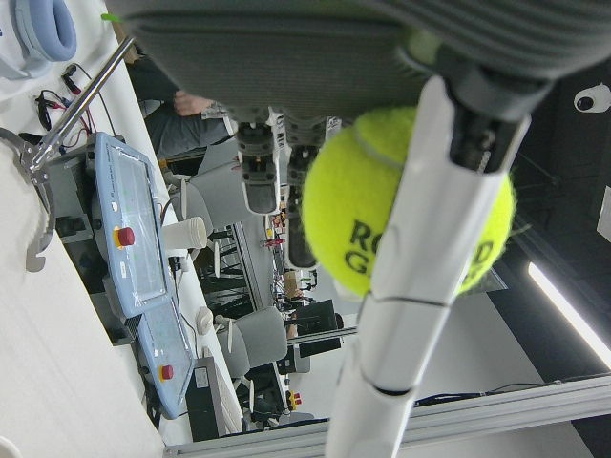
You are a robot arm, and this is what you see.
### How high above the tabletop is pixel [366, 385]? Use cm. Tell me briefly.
Its height is 33.5 centimetres.

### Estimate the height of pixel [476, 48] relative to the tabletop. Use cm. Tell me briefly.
Its height is 35.6 centimetres.

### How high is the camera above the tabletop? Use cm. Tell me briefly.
The camera is at 33.1 centimetres.

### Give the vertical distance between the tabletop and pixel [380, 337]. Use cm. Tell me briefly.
Its height is 33.9 centimetres.

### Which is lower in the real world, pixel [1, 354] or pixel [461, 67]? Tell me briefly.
It's pixel [1, 354].

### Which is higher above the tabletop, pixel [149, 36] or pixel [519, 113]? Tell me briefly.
Pixel [519, 113] is higher.

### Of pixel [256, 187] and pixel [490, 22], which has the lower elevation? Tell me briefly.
It's pixel [256, 187].

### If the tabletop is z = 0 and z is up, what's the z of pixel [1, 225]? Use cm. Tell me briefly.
Its height is 0.0 centimetres.

